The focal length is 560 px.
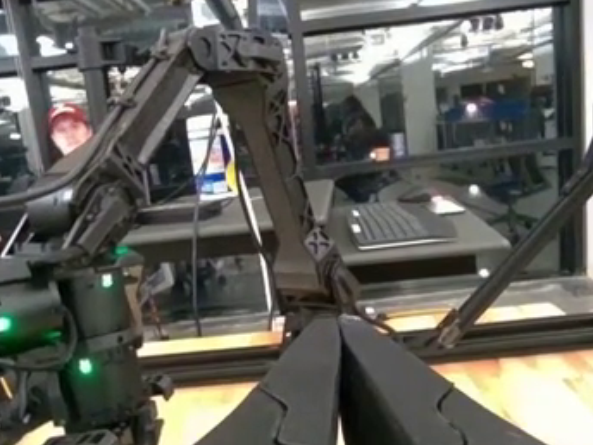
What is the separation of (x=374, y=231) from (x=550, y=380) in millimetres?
527

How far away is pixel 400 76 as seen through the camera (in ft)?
11.001

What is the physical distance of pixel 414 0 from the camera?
10.839 ft

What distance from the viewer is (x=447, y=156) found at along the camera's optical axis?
3.380 metres

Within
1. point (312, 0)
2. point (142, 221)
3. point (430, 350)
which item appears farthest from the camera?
point (312, 0)

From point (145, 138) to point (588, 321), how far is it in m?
0.589

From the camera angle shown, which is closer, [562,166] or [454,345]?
[454,345]

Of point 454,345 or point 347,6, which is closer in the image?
point 454,345

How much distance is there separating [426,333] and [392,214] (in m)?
0.554

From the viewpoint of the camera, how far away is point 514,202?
3.424 m

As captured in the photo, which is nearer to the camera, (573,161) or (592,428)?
(592,428)

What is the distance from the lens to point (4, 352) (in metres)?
0.386

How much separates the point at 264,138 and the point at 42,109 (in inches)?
124.08

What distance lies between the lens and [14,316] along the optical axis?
39.1 cm

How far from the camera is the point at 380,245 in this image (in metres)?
1.013

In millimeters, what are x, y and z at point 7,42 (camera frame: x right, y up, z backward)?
(-1697, 1056, -3279)

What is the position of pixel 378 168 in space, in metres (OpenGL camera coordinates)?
(0.488, 0.322, -3.390)

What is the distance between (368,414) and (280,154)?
543mm

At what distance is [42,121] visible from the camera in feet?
10.922

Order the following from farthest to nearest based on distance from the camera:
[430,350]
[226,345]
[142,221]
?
1. [142,221]
2. [226,345]
3. [430,350]

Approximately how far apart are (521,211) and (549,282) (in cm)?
53.9

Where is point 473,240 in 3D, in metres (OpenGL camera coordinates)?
(0.318, -0.034, -1.013)

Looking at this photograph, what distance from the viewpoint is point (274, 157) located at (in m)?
0.613
